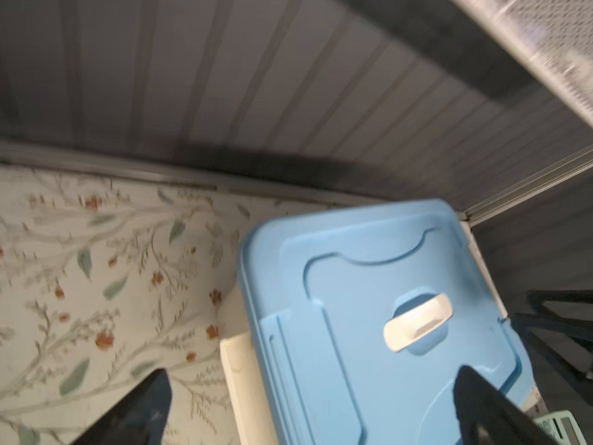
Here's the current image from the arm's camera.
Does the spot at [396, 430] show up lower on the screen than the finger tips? yes
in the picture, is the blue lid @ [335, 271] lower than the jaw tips no
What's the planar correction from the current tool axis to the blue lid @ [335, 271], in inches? 0.9 right and 2.6 down
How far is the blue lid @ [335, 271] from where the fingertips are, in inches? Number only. 6.4
